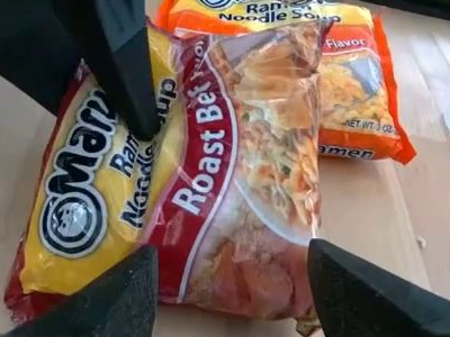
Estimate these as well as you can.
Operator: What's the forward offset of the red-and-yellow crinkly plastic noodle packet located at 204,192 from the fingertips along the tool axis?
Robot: About 1.3 centimeters along the axis.
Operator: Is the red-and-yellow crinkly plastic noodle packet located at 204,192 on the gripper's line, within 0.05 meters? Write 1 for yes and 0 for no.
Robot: 1
